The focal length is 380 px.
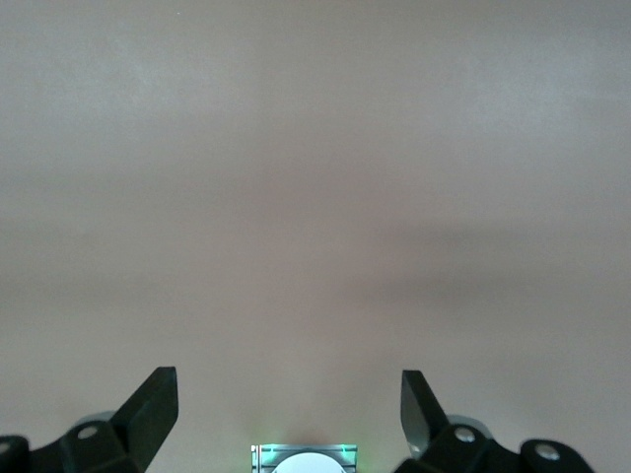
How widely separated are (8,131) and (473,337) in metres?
0.80

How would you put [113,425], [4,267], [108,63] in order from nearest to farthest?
1. [113,425]
2. [108,63]
3. [4,267]

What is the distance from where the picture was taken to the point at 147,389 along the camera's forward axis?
12.9 centimetres

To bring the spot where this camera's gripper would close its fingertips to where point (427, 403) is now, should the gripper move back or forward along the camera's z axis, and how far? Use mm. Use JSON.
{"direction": "back", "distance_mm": 43}

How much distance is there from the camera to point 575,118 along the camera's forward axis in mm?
571

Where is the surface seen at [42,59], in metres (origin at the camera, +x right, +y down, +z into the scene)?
(-0.379, -0.246, 0.521)

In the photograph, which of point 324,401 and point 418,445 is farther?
point 324,401

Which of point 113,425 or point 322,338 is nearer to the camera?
point 113,425

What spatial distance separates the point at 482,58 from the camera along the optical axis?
0.54 m

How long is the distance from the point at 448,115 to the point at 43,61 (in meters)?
0.58

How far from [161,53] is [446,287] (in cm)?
55.8

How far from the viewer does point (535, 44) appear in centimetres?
54.2

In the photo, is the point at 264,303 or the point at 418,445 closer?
the point at 418,445

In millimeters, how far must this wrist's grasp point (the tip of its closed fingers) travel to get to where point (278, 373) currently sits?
533

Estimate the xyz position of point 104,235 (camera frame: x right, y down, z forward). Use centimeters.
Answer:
(-33.1, -0.5, 58.7)

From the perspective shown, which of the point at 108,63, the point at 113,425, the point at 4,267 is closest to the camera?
the point at 113,425

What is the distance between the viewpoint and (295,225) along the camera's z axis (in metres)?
0.59

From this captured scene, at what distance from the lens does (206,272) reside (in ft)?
2.00

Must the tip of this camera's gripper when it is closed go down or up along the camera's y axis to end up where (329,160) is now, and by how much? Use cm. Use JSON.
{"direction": "up", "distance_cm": 17.6}

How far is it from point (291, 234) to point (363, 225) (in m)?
0.11

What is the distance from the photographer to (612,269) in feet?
2.09

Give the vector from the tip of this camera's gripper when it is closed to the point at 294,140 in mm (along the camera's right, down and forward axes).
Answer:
(-24, -204, 399)

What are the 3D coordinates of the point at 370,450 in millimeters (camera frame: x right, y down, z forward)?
(98, 402, 714)

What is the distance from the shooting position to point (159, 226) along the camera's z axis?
0.59 meters

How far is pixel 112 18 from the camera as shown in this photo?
0.51 metres

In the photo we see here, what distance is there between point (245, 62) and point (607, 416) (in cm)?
89.2

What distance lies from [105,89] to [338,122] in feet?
1.10
